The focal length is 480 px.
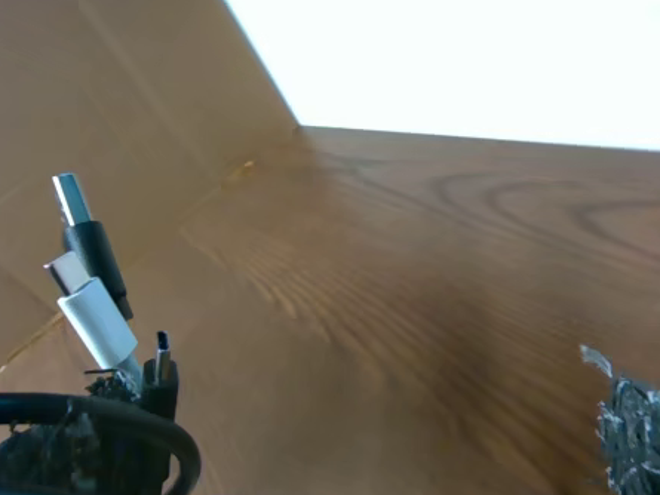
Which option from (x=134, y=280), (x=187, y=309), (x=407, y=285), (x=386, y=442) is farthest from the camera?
(x=134, y=280)

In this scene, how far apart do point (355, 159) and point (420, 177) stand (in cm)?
17.2

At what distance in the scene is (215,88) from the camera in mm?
958

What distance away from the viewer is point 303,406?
17.81 inches

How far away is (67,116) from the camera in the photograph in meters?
0.844

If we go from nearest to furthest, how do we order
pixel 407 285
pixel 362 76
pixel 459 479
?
1. pixel 459 479
2. pixel 407 285
3. pixel 362 76

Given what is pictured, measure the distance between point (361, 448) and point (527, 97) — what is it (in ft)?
1.386

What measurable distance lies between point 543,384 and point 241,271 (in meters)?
0.462

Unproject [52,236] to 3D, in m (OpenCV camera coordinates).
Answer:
(-0.487, -0.020, 0.874)

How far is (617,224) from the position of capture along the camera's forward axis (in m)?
0.422

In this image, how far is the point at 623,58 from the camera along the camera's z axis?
42.7 cm

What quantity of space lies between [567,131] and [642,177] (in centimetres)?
11.2

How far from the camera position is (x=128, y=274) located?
90.6cm

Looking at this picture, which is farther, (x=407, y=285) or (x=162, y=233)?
(x=162, y=233)

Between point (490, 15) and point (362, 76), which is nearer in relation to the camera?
point (490, 15)

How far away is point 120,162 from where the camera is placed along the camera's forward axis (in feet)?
2.966

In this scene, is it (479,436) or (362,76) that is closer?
(479,436)

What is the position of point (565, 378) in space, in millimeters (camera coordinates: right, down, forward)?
(174, 97, 342)

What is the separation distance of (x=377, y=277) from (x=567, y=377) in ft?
0.786

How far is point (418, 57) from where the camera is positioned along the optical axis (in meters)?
0.634

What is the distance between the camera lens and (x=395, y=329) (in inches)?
18.34

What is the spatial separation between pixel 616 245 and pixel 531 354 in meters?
0.132

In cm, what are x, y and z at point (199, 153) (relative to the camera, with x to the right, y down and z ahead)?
(-25.7, -18.7, 97.3)
